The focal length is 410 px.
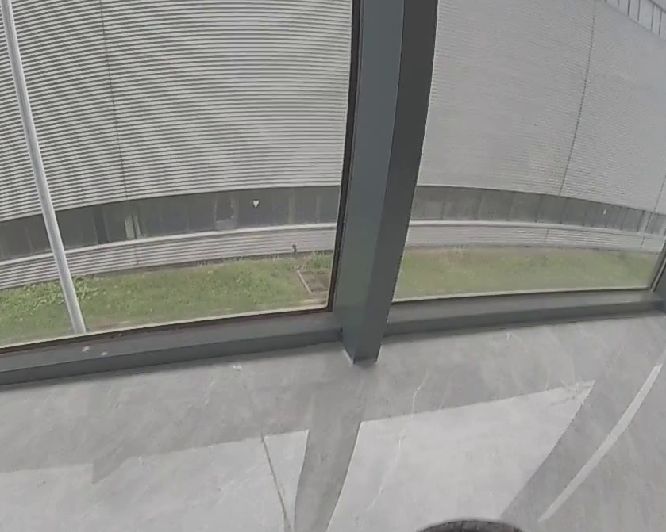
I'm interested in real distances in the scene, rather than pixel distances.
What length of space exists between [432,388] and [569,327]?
0.672 metres

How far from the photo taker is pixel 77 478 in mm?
548

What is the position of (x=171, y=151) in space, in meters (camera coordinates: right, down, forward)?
(-0.294, -0.231, 0.762)

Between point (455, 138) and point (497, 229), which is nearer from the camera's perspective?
point (455, 138)

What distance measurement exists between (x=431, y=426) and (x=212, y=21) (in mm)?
867

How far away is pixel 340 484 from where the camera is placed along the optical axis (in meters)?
0.655

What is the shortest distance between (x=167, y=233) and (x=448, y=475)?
0.730 metres

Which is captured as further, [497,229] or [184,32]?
[497,229]

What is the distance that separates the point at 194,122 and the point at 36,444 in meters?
0.699

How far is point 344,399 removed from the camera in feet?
2.801

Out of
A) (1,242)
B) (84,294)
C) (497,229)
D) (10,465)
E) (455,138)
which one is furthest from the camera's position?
(497,229)

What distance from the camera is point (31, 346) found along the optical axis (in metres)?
0.775

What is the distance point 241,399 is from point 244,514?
0.277m

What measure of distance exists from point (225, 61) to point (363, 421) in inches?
28.86

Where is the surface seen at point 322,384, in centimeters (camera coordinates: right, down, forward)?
(-1.6, 25.5, 88.7)

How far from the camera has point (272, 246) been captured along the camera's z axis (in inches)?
36.97

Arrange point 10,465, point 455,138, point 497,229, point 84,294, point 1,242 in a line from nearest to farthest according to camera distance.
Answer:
point 10,465, point 1,242, point 84,294, point 455,138, point 497,229

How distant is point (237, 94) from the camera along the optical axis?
773 millimetres

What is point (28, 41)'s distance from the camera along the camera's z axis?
0.569 m

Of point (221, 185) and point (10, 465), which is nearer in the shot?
point (10, 465)

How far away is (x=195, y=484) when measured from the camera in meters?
0.596

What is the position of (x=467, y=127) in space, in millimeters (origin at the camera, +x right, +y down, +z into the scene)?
(314, -322, 990)

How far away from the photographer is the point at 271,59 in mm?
770
